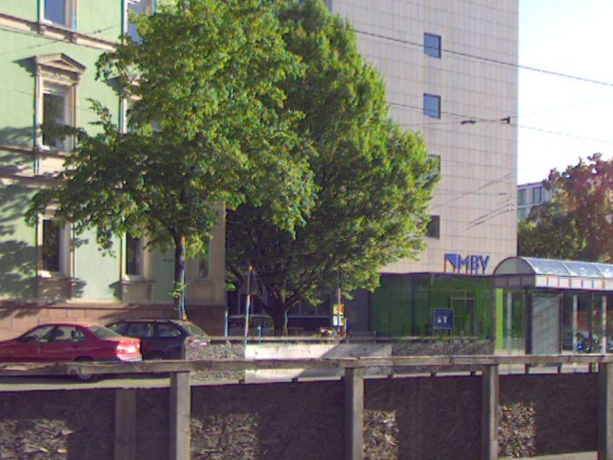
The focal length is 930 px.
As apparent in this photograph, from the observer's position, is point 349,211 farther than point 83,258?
Yes

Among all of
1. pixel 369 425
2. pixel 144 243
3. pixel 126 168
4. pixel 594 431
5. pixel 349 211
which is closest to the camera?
pixel 369 425

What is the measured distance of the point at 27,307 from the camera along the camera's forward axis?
28.6 metres

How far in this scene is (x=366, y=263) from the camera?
42116mm

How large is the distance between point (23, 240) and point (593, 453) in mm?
23323

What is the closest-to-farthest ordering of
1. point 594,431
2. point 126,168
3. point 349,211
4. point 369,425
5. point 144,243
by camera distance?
point 369,425, point 594,431, point 126,168, point 144,243, point 349,211

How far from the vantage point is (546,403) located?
818 centimetres

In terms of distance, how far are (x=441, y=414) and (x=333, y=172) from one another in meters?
30.6

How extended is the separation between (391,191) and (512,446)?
30.1 metres

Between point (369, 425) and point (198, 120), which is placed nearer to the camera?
point (369, 425)

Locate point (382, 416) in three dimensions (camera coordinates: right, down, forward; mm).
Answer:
(565, 1366, 7084)

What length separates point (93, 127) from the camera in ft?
91.5

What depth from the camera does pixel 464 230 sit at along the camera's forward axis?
55790mm

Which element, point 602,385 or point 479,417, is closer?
point 479,417

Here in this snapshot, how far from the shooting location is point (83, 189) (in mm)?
23780

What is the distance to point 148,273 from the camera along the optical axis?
32307 millimetres

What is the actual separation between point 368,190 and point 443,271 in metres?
12.4

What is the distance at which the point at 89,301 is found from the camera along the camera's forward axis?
30.3 meters

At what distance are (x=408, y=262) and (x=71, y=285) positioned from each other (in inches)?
1055

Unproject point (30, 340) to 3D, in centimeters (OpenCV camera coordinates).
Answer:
(-692, 262, 2272)

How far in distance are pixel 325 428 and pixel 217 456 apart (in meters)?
0.92

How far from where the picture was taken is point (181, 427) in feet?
19.8

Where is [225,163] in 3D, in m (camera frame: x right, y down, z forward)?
(-2.42, -1.85, 27.49)
